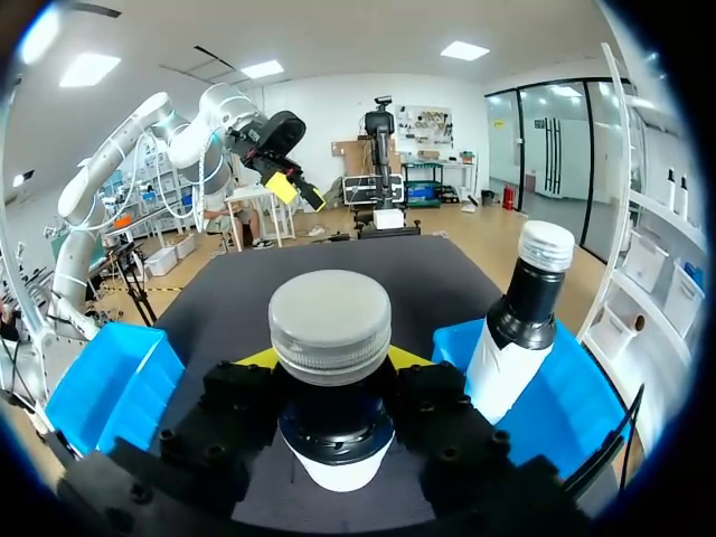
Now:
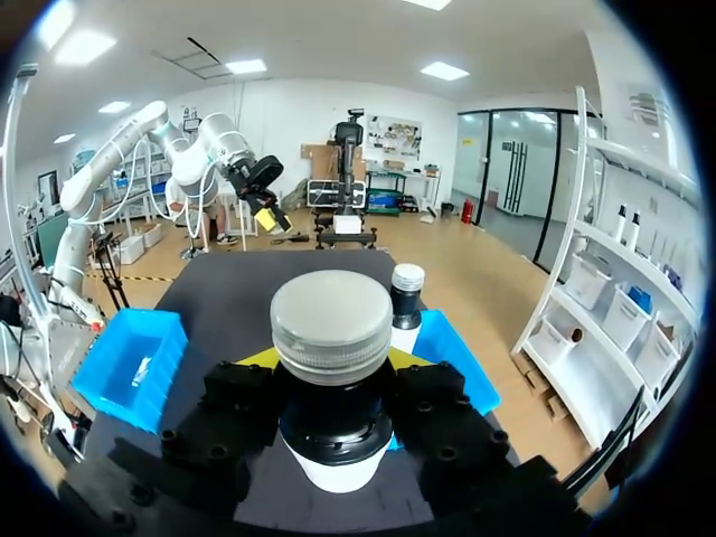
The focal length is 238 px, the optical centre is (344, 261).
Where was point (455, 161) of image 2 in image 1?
[489, 146]
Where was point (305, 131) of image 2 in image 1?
[334, 129]
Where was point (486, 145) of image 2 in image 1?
[518, 125]
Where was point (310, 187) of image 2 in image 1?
[346, 184]
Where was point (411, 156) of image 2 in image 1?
[444, 144]
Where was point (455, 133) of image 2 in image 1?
[485, 117]
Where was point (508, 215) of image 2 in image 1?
[548, 199]
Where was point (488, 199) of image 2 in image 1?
[526, 184]
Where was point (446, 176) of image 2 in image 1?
[483, 162]
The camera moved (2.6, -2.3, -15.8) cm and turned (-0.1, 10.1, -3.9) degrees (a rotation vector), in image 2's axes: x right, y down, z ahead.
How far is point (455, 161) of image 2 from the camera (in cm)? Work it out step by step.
Match in image 1: (489, 146)
Lens distortion: too large to triangulate
Estimated depth ≈ 432.8 cm
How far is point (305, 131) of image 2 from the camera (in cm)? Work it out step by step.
Match in image 1: (334, 129)
Lens distortion: too large to triangulate
Estimated depth ≈ 375.5 cm
